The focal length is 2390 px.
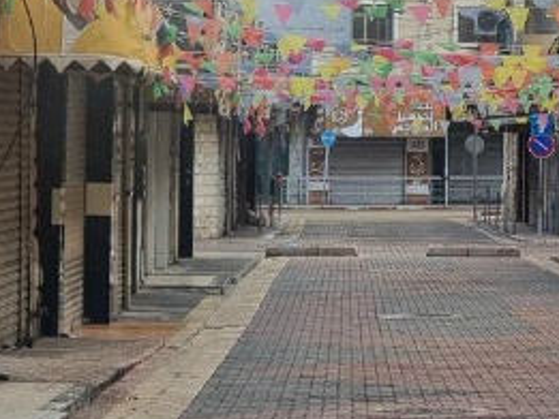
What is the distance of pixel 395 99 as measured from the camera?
43859 mm

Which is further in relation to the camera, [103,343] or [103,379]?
[103,343]

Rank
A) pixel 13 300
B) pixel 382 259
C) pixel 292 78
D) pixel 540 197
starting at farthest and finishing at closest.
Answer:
1. pixel 540 197
2. pixel 382 259
3. pixel 292 78
4. pixel 13 300

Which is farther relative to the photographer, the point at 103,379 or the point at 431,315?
the point at 431,315

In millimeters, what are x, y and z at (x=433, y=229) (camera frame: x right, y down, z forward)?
(4149, 546, 64183)

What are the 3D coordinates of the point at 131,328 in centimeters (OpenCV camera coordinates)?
(-165, 134, 2694)

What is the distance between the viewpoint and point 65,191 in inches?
991

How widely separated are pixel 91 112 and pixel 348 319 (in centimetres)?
420

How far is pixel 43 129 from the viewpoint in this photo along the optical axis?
79.5 ft

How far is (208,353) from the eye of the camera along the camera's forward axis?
925 inches

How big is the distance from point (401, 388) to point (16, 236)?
554cm

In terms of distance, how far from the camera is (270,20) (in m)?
76.8

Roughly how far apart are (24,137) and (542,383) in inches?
253

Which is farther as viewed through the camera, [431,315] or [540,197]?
[540,197]

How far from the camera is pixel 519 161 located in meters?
69.2

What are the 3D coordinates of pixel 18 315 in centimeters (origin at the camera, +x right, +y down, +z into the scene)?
(-253, 103, 2340)

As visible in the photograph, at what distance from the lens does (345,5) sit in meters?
28.7

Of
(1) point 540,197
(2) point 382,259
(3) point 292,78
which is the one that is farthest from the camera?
(1) point 540,197

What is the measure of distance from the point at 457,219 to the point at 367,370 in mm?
54202

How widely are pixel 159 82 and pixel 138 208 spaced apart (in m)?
3.94

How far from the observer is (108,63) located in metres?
22.4

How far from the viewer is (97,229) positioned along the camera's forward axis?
1035 inches

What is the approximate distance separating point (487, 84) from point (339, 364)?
25.5 meters
